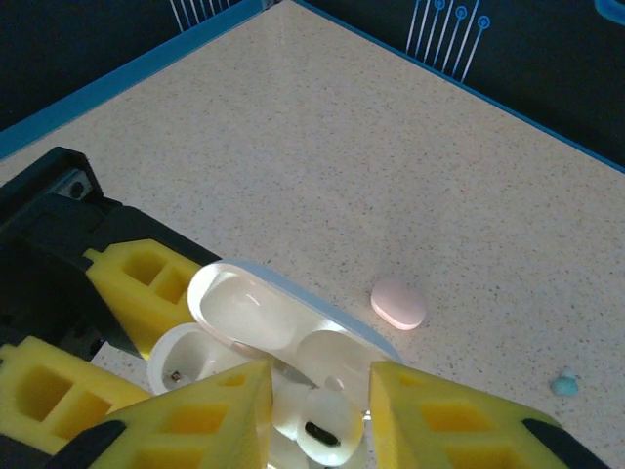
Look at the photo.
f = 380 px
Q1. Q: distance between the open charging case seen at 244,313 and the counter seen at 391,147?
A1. 47.1 cm

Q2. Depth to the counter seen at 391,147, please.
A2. 52.7 cm

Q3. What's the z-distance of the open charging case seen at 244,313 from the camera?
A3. 9.5 cm

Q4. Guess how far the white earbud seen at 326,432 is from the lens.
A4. 8.7 cm

